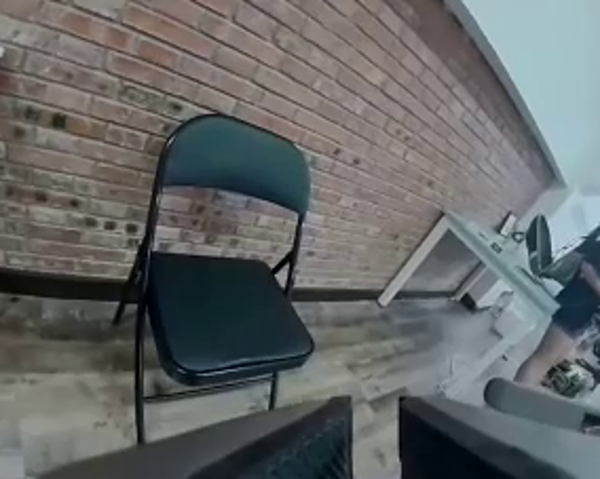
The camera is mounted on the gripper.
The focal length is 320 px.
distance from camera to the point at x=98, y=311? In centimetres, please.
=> Around 106 cm
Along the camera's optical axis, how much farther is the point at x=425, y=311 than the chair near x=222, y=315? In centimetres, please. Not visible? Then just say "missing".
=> Around 142 cm
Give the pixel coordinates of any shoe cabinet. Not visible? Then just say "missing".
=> missing
